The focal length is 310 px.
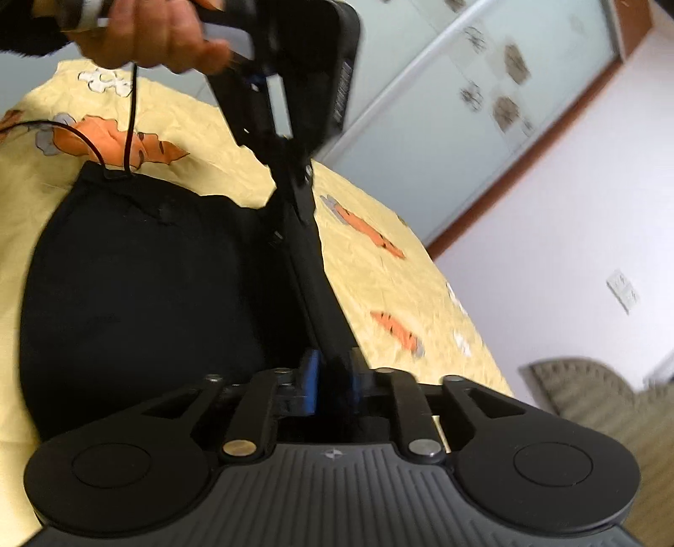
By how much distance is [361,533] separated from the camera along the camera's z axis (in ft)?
0.12

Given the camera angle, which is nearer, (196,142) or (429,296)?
(196,142)

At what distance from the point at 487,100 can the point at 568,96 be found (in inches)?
25.86

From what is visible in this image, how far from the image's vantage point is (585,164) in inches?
45.85

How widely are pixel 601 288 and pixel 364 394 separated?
5.031 ft

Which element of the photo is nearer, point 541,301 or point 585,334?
point 585,334

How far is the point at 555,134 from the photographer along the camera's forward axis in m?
1.25

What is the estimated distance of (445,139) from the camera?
1.15m

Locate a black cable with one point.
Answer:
[130, 126]

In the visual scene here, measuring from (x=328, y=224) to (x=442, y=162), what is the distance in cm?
110.1

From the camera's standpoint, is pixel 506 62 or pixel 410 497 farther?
pixel 506 62

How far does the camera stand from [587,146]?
1156 millimetres

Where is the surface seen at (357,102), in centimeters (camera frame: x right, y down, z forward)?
(5.8, -59.3, 90.1)

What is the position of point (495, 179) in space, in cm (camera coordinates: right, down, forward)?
(83.9, -54.7, 145.7)

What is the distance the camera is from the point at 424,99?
3.163 feet

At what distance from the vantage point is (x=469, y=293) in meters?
1.52

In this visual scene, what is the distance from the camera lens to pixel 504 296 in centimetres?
138.7

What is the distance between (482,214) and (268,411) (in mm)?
1715
